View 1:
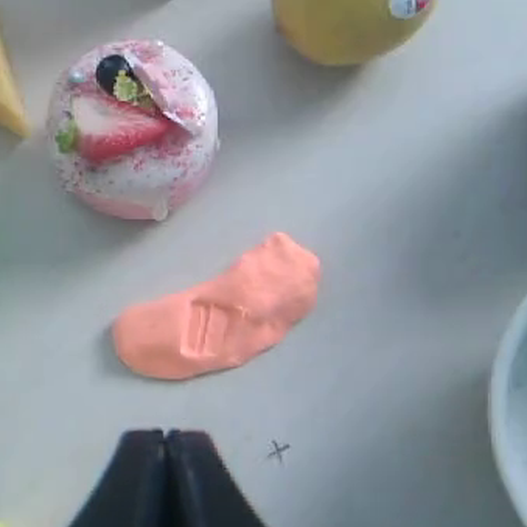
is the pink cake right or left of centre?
Left.
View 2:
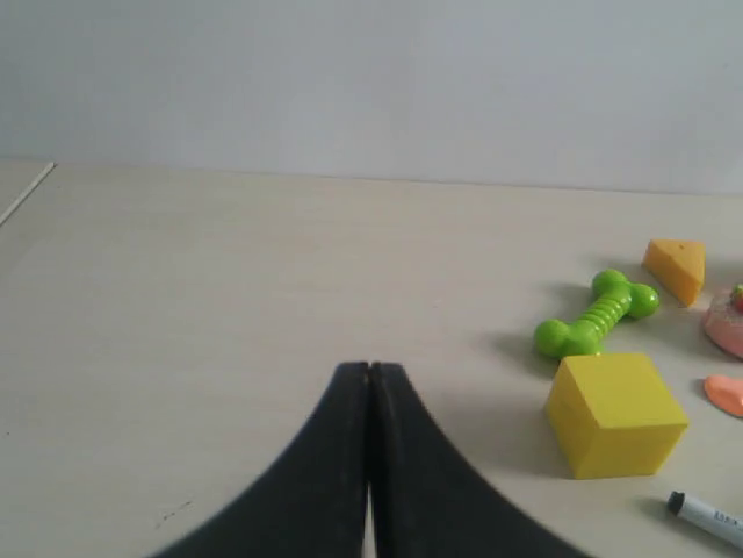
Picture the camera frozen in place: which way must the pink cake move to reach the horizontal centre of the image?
Left.
